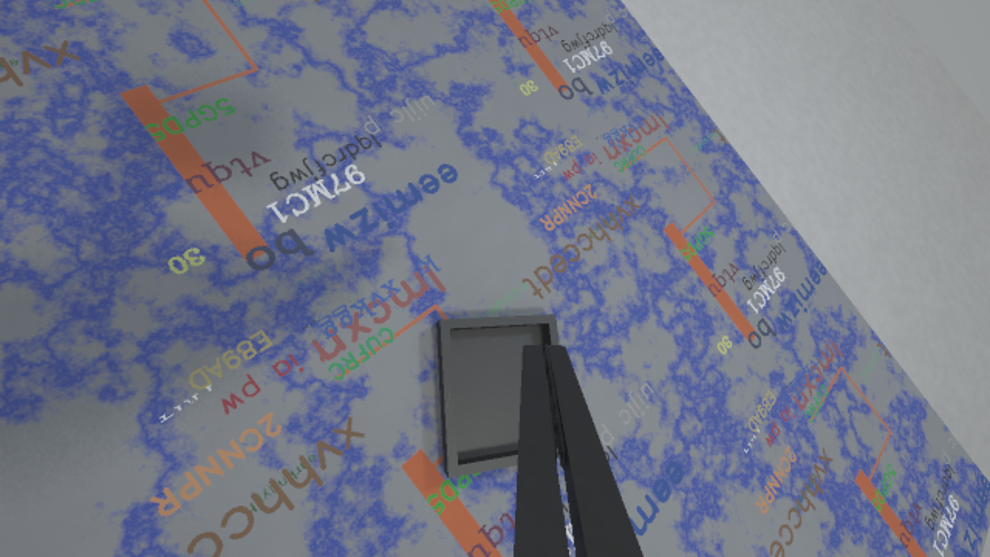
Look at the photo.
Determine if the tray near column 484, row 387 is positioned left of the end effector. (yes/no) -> Yes.
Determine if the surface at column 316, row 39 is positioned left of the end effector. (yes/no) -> Yes.
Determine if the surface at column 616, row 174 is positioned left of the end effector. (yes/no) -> No.
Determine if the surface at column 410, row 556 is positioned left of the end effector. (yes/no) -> Yes.
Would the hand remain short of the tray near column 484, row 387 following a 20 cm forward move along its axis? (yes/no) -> No.
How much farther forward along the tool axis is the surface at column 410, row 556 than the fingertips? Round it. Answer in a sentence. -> The fingertips would draw even with the surface at column 410, row 556 after a forward move of 4 cm.
